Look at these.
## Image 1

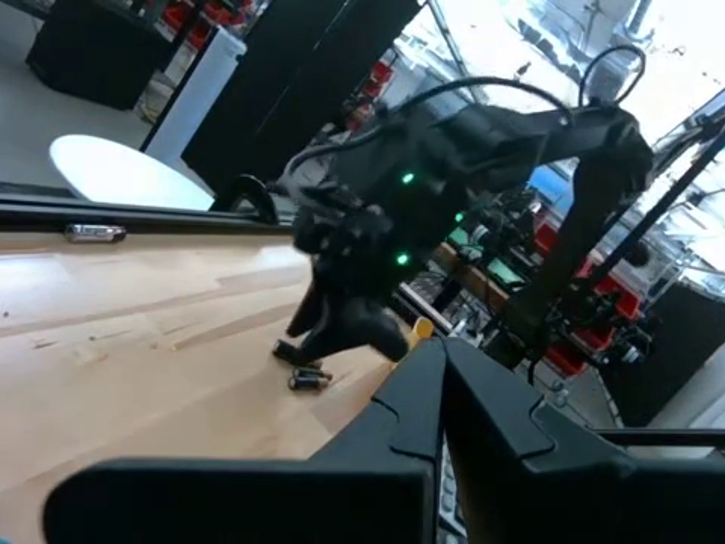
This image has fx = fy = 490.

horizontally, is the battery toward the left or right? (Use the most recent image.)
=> left
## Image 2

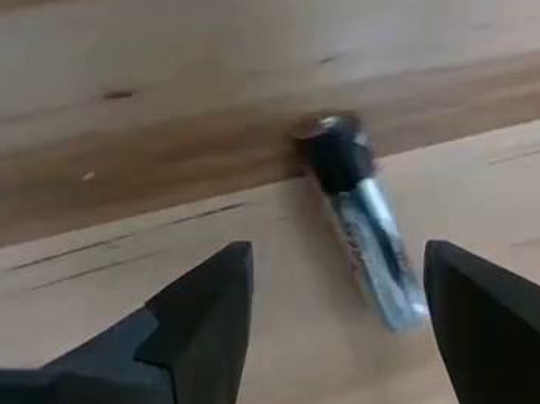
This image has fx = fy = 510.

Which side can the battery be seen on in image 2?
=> right
